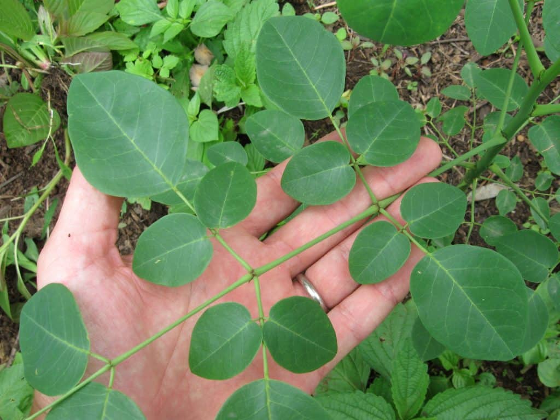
**What's the range from the camera to the silver ring at (x=311, y=290)? I need it in m.**
about 0.293m

**What's the range from the camera to the green leaf at (x=126, y=133)? I need it in m.**
about 0.233m

**What's the range from the camera to the spot at (x=202, y=1)? I need it in m.**
about 0.378m

**What's the range from the camera to the spot at (x=126, y=304)? I need it in m.**
about 0.258m

**What's the range from the camera to the spot at (x=507, y=309)? I need it in m.**
about 0.225m

**What's the range from the camera to the spot at (x=282, y=330)? I need it in m.**
about 0.231m

